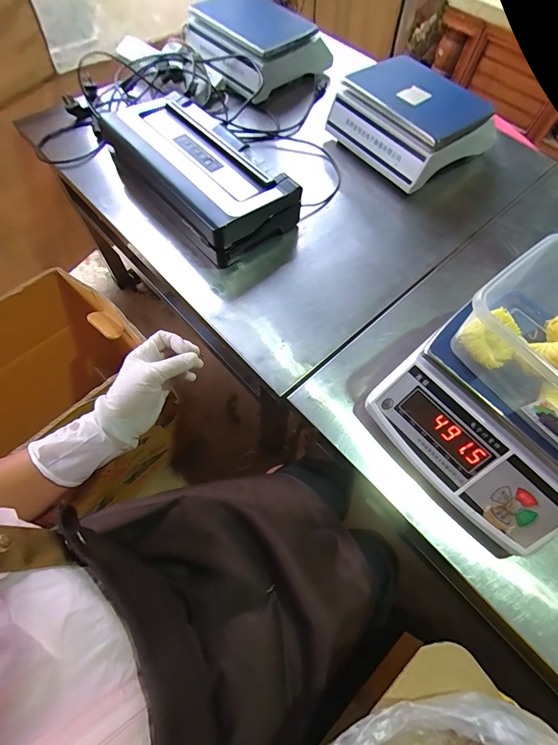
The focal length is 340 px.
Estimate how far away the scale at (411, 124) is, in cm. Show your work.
Edge pixels: (348, 74), (462, 159)
Actual span ≈ 31.2 cm
Span in the image = √((462 − 348)² + (159 − 74)²) = 142 px
Depth = focal length × actual span ÷ span in the image = 340 × 31.2 ÷ 142 = 74.7 cm
